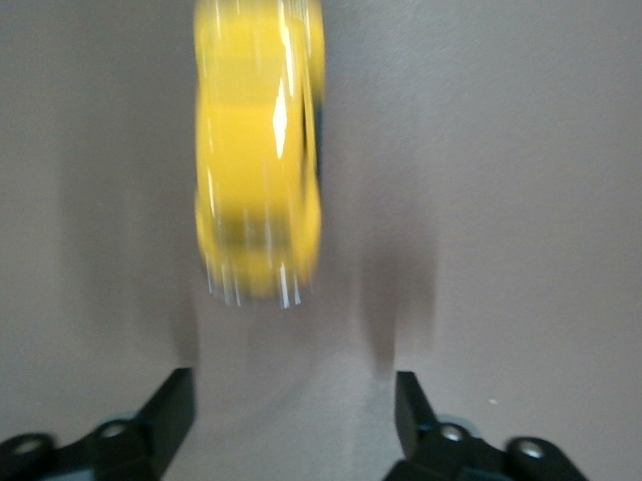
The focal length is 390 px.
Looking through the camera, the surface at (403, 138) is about 15.6 cm away.
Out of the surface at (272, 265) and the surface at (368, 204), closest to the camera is the surface at (272, 265).
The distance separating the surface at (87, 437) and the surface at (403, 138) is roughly 14.5 cm.
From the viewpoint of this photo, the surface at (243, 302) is 15.9 cm away.
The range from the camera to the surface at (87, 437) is 10.6 cm.
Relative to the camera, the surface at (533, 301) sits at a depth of 16.1 cm.
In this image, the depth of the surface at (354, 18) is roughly 15.2 cm.
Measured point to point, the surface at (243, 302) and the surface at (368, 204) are 6.5 cm apart.
